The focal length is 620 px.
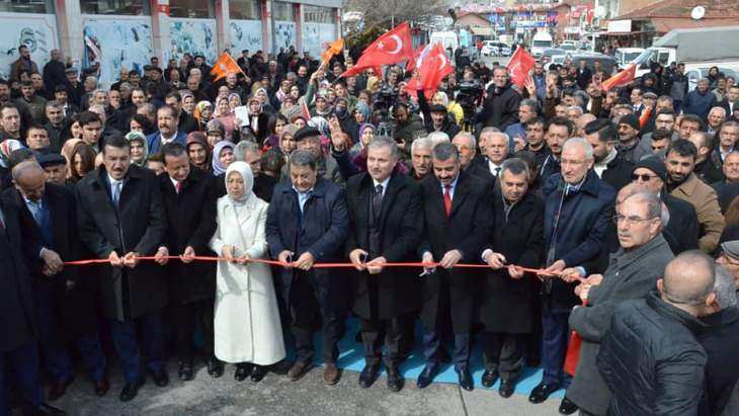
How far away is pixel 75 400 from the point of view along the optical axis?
15.3 ft

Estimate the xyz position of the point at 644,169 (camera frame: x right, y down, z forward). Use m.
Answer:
(1.92, -0.27, 4.33)

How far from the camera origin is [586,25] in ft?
235

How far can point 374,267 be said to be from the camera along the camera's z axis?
4434mm

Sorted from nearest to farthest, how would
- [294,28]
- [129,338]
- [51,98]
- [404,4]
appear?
[129,338] → [51,98] → [294,28] → [404,4]

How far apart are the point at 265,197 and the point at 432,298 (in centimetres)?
166

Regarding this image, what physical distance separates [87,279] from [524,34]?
72.7 m

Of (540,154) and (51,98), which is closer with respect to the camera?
(540,154)

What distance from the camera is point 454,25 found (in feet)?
218

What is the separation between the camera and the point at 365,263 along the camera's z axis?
4496 millimetres

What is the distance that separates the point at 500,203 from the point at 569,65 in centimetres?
1695

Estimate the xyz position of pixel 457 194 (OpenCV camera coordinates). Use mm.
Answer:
(644, -97, 4559)

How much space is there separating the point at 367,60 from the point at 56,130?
442 centimetres

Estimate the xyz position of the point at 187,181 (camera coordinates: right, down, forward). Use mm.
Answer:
(-1402, -203, 4785)

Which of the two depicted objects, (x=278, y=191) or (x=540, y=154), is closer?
(x=278, y=191)

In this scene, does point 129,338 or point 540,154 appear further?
point 540,154

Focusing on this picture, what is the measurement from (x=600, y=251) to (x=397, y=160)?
161cm

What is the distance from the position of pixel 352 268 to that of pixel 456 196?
988 mm

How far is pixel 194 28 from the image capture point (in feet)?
68.8

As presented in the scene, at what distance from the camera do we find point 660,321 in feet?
8.27

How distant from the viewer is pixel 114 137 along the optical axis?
453 centimetres

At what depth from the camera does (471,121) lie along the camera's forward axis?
30.6 feet

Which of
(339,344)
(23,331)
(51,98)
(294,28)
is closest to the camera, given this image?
(23,331)
